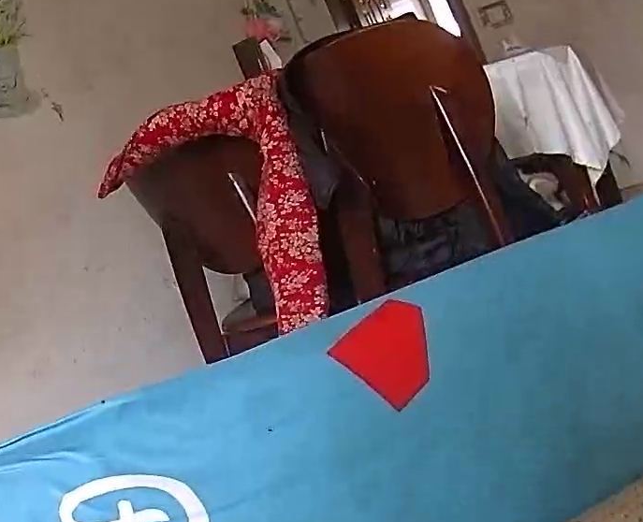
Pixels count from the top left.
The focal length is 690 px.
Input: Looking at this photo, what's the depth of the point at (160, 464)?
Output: Roughly 36.8 centimetres.
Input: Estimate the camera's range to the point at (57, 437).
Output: 38.6 centimetres or so.
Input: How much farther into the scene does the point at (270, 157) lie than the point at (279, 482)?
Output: Something like 78.7 centimetres.
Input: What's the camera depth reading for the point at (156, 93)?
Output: Close to 180.6 centimetres.
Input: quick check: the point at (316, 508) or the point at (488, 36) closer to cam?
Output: Should be the point at (316, 508).
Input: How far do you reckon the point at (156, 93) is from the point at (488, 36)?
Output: Somewhere around 239.9 centimetres.
